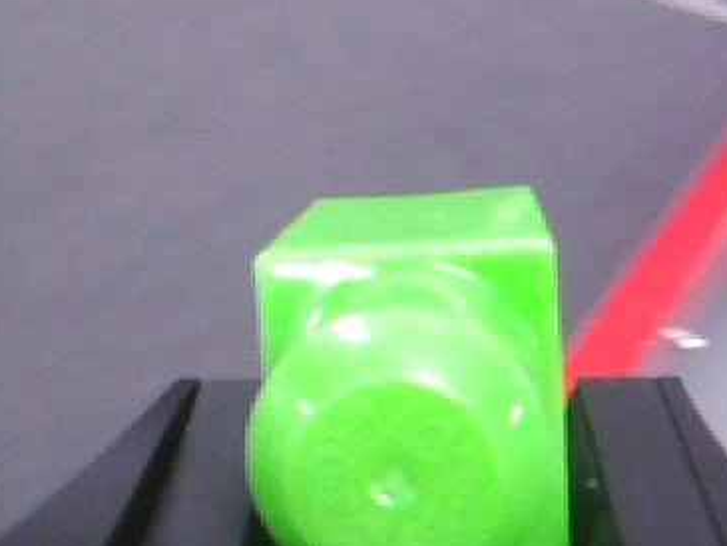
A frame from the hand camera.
Is the distance from the camera to point (x=182, y=337) smaller than the distance from the camera to the conveyor at (x=96, y=68)? True or false?
True.
Is the distance from the camera to point (x=379, y=349) smaller than the distance from the camera to point (x=668, y=56)? True or false?
True.
Is the distance from the camera to point (x=646, y=38) smaller than the distance from the camera to point (x=598, y=393)? True or false?
False.
How far into the scene is point (x=668, y=20), counting from the camera, in cm? A rough figure will do.
68cm.
Give the depth of point (x=401, y=98) relative to the camera. [cm] A rough figure will do.
62cm.
